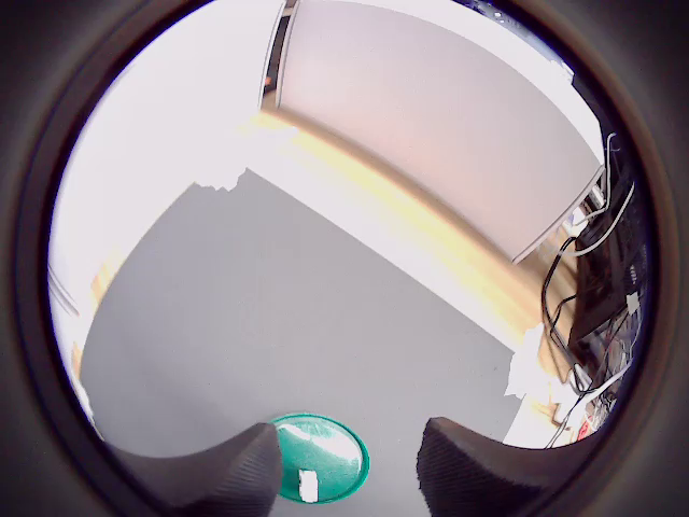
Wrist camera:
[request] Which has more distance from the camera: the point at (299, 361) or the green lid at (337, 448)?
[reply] the point at (299, 361)
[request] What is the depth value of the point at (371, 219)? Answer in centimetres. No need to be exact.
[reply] 27 cm
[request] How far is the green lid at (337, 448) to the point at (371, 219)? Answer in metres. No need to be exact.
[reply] 0.20 m
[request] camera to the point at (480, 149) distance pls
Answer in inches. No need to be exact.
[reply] 9 in
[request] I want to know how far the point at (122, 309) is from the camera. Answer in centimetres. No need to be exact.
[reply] 18 cm
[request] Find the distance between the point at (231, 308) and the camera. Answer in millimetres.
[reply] 210 mm
